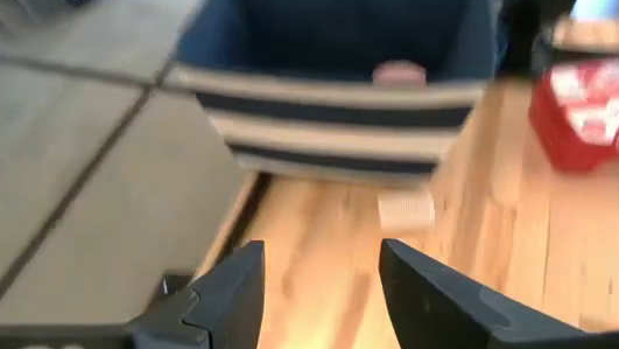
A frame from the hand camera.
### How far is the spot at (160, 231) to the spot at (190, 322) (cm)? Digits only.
176

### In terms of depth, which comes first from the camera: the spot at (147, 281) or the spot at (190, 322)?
spot at (190, 322)

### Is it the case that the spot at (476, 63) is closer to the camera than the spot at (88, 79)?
yep

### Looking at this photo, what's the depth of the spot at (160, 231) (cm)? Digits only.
167

